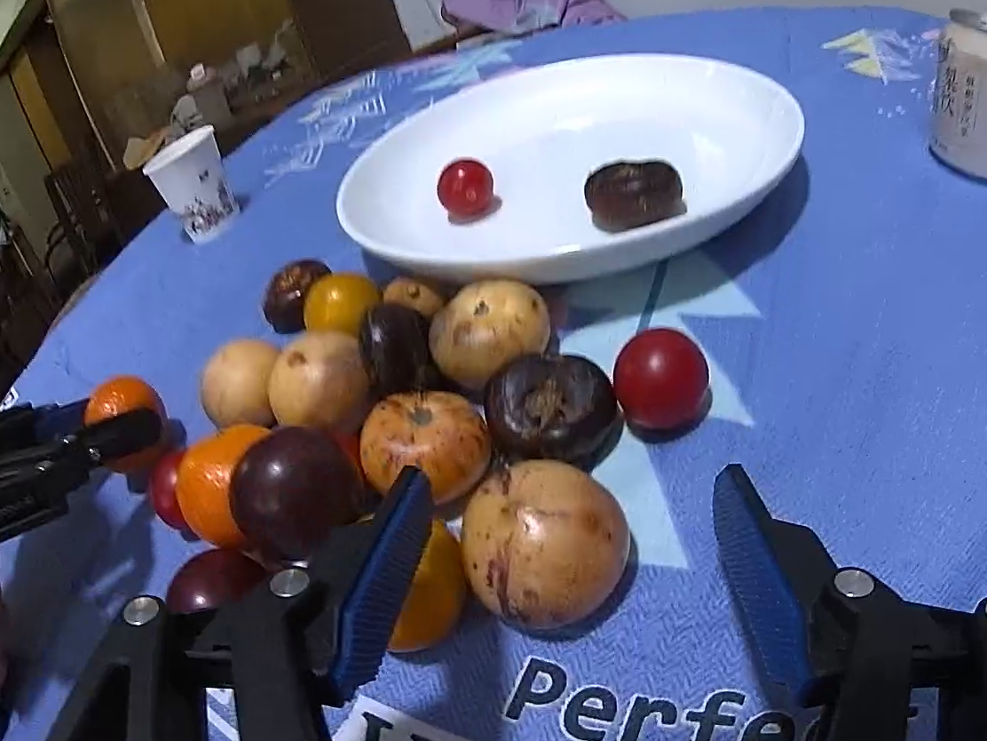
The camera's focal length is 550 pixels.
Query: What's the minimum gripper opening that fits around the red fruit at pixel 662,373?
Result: About 2.9 cm.
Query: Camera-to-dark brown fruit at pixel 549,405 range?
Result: Somewhere near 16.5 cm.
